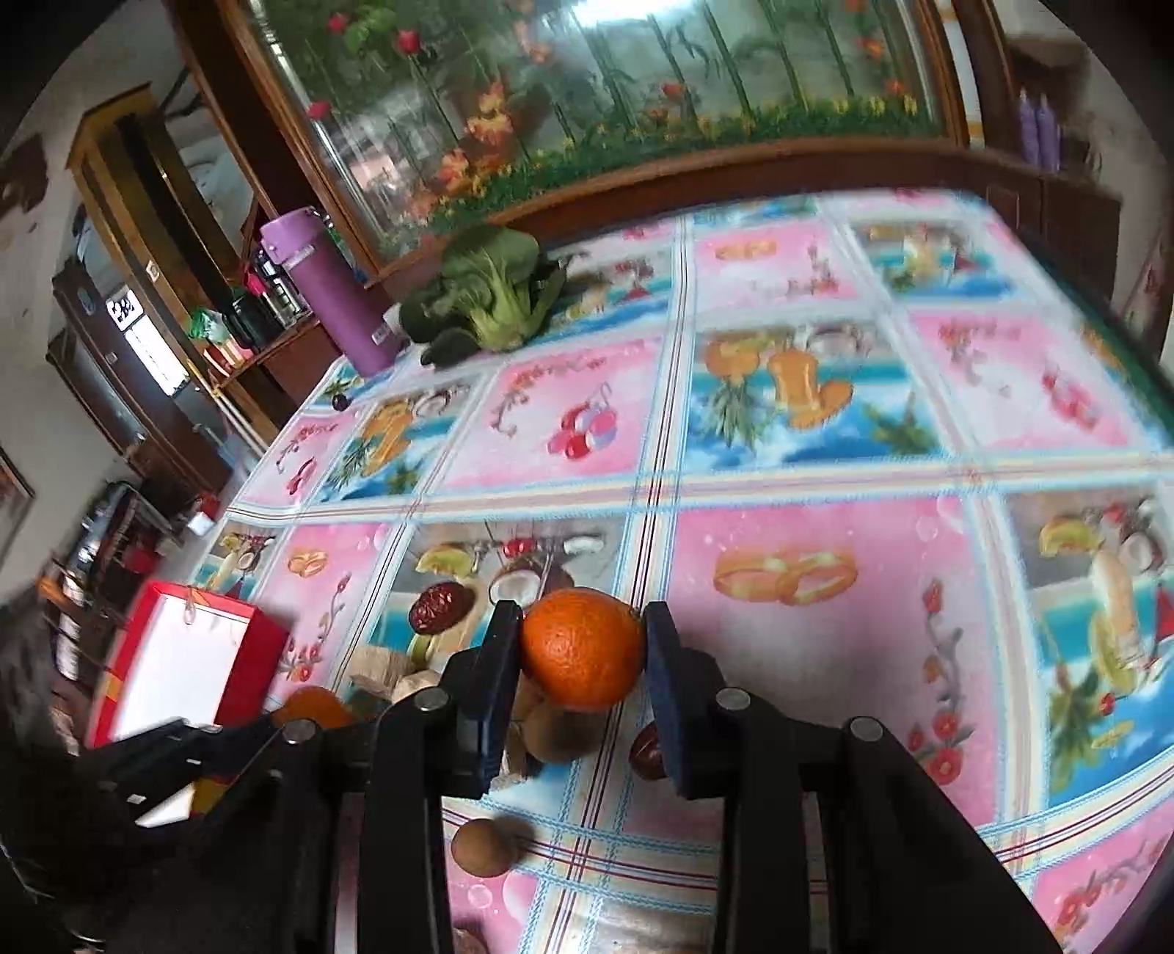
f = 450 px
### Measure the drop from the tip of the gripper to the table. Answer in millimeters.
about 37 mm

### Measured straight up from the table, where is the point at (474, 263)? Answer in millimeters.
about 78 mm

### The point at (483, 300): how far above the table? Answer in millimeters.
about 51 mm

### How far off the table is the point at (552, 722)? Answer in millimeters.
about 19 mm

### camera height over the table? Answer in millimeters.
about 150 mm

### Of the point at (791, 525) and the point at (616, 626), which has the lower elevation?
the point at (791, 525)

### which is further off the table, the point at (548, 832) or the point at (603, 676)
the point at (603, 676)

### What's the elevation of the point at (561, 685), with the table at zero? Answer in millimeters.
about 50 mm

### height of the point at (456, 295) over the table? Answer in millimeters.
about 64 mm

